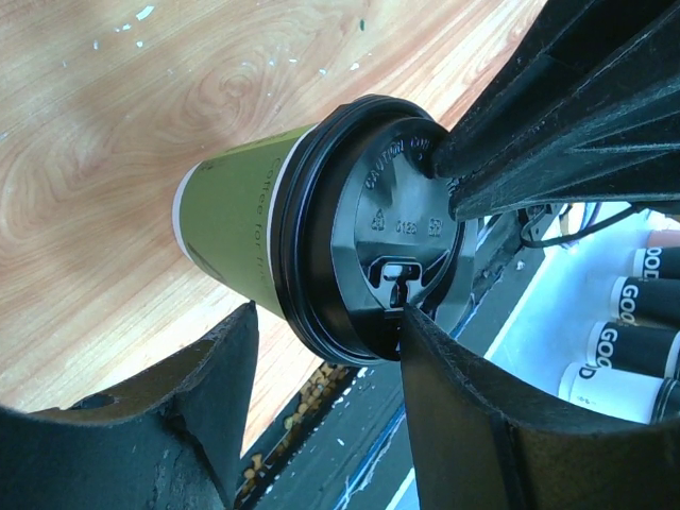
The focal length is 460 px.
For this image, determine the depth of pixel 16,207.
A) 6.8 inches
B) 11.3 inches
A
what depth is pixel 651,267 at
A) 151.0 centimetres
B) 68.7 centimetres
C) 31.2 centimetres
B
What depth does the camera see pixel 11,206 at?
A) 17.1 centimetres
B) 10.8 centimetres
A
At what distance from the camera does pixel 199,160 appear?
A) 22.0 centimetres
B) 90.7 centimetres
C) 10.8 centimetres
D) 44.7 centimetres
A
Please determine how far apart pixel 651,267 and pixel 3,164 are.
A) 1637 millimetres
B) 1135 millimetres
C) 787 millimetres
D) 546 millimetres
C
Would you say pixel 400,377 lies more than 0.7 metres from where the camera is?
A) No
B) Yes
A
